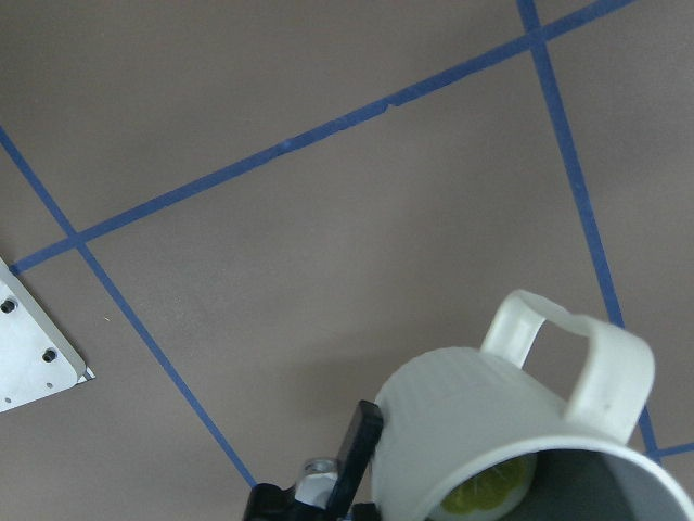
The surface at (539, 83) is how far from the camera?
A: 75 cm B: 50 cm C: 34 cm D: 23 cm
C
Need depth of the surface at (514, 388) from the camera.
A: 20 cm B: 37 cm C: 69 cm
A
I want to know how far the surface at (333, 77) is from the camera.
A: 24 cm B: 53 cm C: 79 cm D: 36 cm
D
